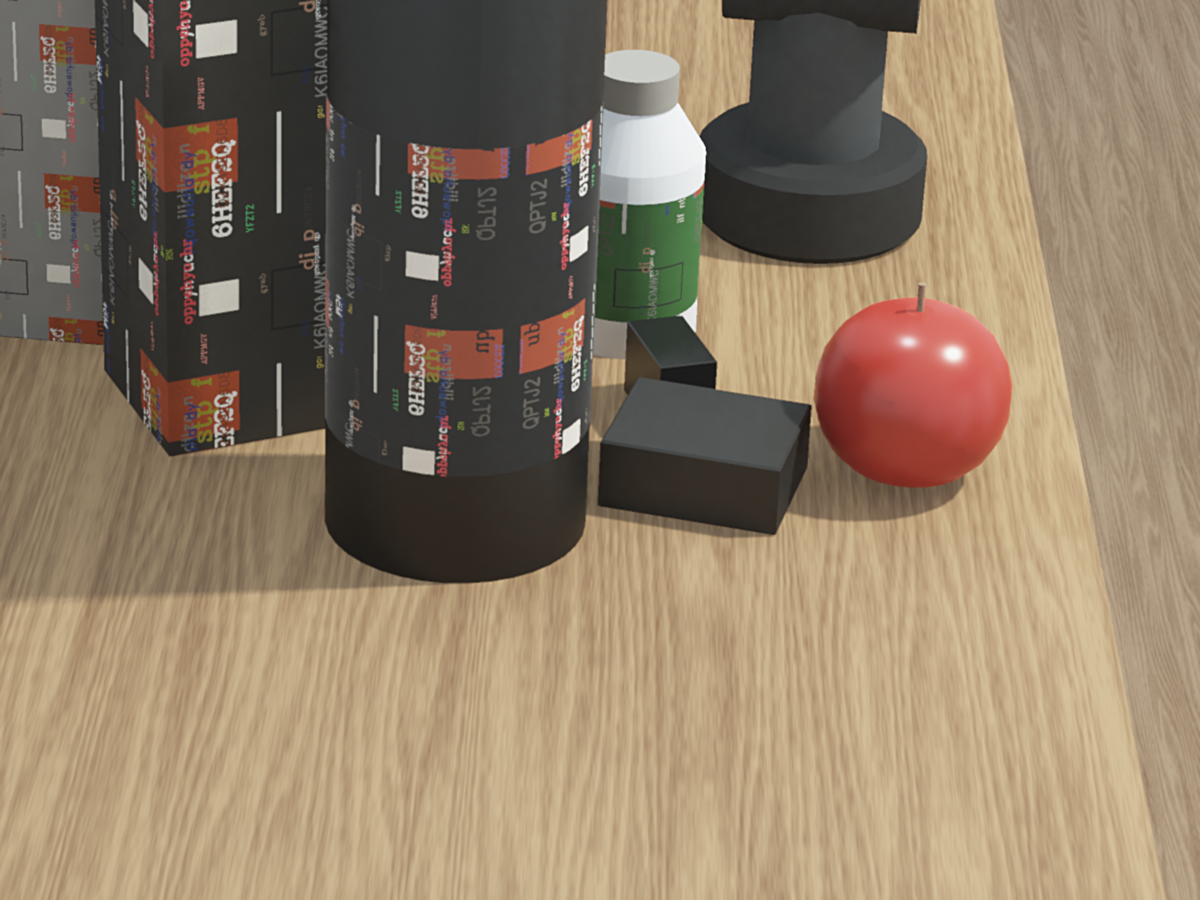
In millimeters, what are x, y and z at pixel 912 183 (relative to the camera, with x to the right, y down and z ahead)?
(120, -103, 1484)

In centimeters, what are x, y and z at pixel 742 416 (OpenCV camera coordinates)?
(4.9, -1.1, 131.4)

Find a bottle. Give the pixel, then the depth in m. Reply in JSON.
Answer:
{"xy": [646, 200], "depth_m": 1.375}

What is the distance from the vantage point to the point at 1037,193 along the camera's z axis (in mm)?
3752

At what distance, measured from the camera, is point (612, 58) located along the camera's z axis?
1.383 metres

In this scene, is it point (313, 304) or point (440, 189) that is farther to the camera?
point (313, 304)

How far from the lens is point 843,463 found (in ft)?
4.400

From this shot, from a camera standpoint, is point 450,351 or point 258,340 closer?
point 450,351

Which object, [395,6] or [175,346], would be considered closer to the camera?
[395,6]

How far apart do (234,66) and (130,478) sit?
148mm

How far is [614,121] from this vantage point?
137.3 cm

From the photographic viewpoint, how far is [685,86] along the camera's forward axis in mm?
1630

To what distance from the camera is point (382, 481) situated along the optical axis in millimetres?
1248

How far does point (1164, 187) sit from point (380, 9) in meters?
2.680

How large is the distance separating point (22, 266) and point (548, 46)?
28.9 centimetres

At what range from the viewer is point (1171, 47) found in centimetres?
409.6

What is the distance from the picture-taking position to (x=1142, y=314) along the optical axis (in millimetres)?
3525

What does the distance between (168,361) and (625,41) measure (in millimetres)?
423
